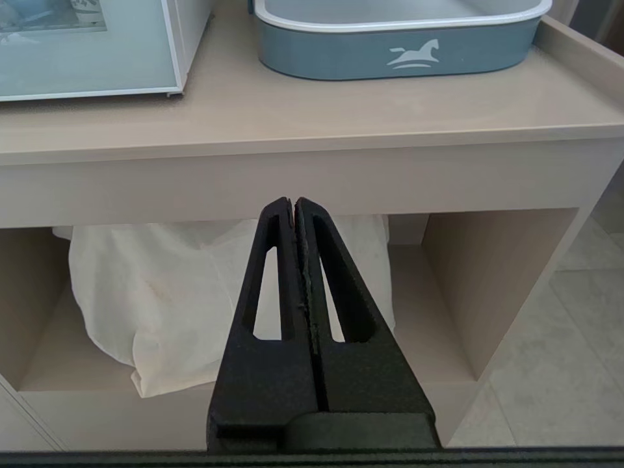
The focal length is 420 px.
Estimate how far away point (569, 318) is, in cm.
129.4
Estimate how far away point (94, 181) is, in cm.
43.2
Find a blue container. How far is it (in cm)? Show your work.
Position in the image: (330, 39)
Endpoints: (260, 39), (532, 39)
Span in the image = 532 - 260 = 272 px
Actual span ≈ 31.1 cm
Distance = focal length × actual span / span in the image = 420 × 31.1 / 272 = 48.0 cm
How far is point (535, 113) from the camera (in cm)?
40.6
